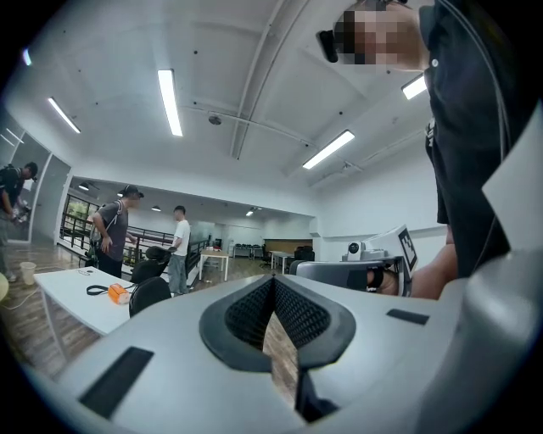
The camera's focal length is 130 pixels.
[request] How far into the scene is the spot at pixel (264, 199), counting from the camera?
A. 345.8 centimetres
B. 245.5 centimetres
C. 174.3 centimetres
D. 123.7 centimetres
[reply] A
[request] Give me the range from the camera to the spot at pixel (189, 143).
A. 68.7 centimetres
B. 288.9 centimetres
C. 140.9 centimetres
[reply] B
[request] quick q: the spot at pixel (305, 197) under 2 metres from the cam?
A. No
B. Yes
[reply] A
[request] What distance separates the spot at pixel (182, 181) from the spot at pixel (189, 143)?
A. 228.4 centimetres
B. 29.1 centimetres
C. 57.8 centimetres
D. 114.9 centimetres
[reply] D
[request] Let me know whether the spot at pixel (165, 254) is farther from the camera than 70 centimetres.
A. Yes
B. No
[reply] A
